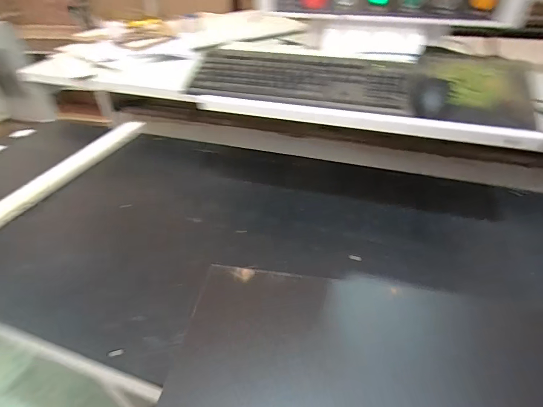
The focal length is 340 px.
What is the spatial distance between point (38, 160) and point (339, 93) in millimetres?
1019

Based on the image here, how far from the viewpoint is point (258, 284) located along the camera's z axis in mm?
556

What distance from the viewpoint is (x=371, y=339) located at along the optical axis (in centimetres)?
54.1

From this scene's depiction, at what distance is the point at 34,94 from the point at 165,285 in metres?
1.95

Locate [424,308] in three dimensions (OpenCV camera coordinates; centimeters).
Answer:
(25.1, 17.2, 54.9)

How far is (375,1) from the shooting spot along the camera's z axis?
2.215 feet

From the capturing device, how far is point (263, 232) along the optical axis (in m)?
0.67

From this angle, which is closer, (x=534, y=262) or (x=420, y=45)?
(x=534, y=262)

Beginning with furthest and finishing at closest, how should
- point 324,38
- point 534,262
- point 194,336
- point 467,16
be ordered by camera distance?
1. point 324,38
2. point 467,16
3. point 534,262
4. point 194,336

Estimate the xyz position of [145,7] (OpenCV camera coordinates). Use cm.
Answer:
(-75.6, -117.9, 201.2)

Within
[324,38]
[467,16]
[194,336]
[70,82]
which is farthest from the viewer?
[70,82]

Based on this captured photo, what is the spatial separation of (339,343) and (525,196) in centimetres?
51.7

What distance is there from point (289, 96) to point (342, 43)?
0.661 ft

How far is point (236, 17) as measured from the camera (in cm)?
120.5

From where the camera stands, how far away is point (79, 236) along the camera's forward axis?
0.68m

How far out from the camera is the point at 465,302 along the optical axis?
555 mm

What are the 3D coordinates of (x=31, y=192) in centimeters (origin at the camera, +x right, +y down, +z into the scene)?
(-55.7, -2.6, 77.7)

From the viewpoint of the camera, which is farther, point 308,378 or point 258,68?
point 258,68

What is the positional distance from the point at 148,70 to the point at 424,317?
98.3cm

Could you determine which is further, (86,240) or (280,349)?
(86,240)

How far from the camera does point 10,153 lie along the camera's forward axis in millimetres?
1009

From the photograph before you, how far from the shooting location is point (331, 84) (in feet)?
2.08

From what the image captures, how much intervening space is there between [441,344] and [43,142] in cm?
126.2
